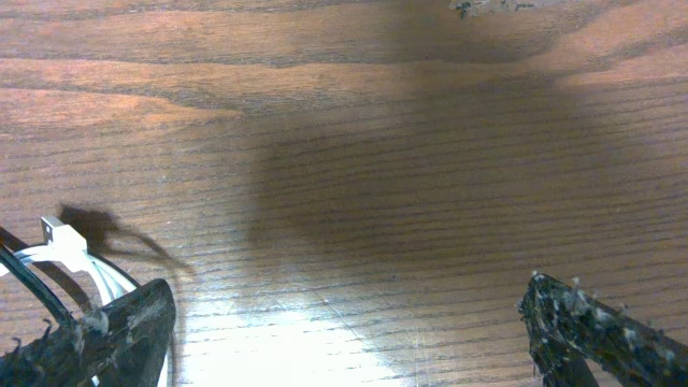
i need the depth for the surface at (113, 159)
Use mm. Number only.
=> 150
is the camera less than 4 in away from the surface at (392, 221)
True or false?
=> false
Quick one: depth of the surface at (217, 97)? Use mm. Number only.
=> 153
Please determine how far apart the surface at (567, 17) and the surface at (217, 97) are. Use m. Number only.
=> 0.161
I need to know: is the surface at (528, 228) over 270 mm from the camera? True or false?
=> false
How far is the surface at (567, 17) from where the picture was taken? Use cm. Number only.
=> 15.6
